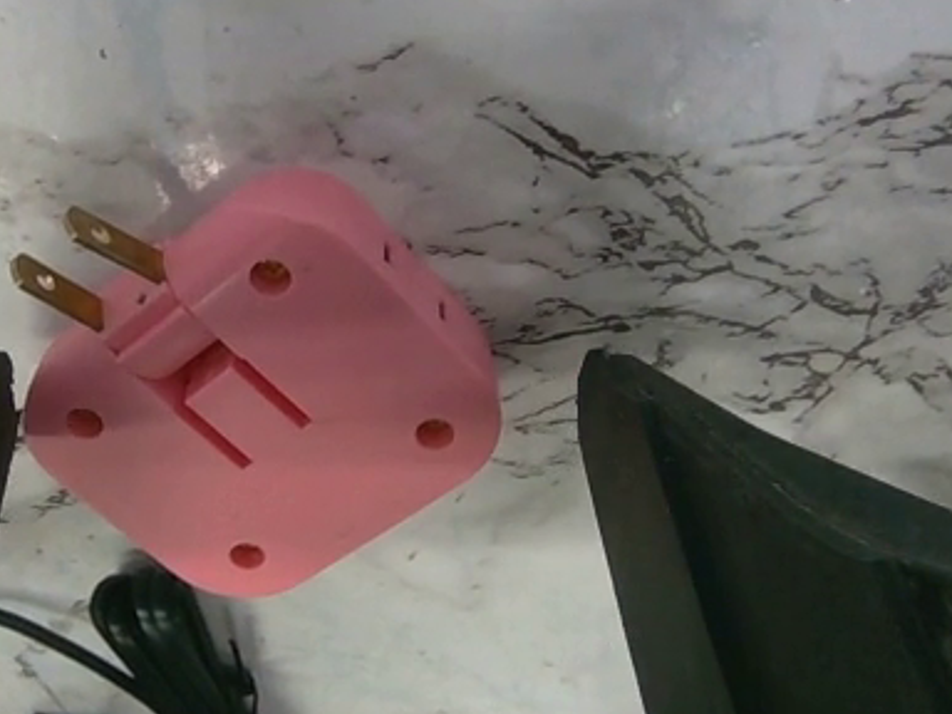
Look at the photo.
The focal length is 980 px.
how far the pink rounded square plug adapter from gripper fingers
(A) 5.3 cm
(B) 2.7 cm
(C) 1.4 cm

(C)

